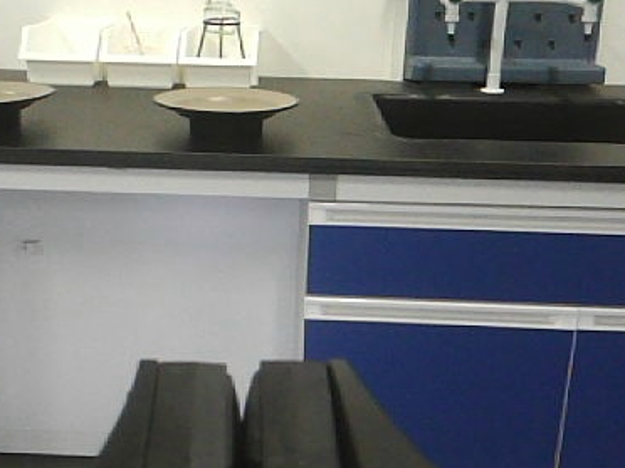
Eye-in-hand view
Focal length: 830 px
Estimate the true distance between point x=392, y=212 and point x=266, y=126. Report lengths in metres. Tell me briefly.
Answer:
About 0.27 m apart.
Pick the nearer of point x=392, y=212 and point x=232, y=14. Tell me briefly.
Answer:
Point x=392, y=212.
If I'm looking through this camera, how far away is point x=575, y=44? Report lengths in metres. Tell me briefly.
Answer:
Approximately 1.82 m.
Please report the distance between the lens and point x=131, y=20. Report lengths in metres. Tell me briefly.
Answer:
Close to 1.75 m.
If I drew a straight line from point x=227, y=319 to point x=575, y=44, how long would it be? Report lengths in metres. Tell me briefly.
Answer:
roughly 0.94 m
how far between point x=131, y=20 and point x=477, y=118
Report lengths in metres. Tell me briefly.
Answer:
~0.75 m
